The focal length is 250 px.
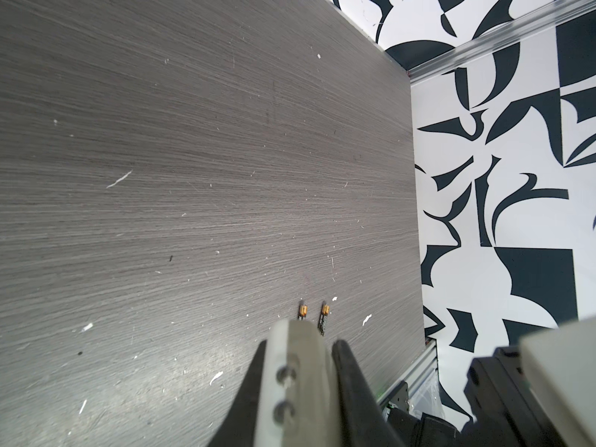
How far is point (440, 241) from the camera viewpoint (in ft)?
2.313

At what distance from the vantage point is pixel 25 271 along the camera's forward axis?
0.186m

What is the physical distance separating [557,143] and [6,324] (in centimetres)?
87.2

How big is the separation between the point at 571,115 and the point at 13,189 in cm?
87.1

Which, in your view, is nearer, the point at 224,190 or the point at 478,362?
the point at 478,362

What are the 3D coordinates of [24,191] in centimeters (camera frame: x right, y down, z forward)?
(-20.0, -2.2, 18.5)

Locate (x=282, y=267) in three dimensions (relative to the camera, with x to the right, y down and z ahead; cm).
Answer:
(-2.0, 5.6, 35.1)

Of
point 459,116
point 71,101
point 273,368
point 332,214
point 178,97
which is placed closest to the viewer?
point 273,368

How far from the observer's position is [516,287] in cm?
59.4

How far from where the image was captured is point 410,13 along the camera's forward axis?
0.524m

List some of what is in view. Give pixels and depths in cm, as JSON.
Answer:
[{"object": "table", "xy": [129, 194], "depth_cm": 22.8}, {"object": "remote control", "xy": [291, 375], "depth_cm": 6.4}]

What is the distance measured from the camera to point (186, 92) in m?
0.264

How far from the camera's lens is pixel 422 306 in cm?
68.3

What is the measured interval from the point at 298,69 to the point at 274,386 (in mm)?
412

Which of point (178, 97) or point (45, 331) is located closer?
point (45, 331)

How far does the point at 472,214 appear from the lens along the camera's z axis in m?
0.649

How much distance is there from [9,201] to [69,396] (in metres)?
0.143

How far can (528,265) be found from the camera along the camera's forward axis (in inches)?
22.64
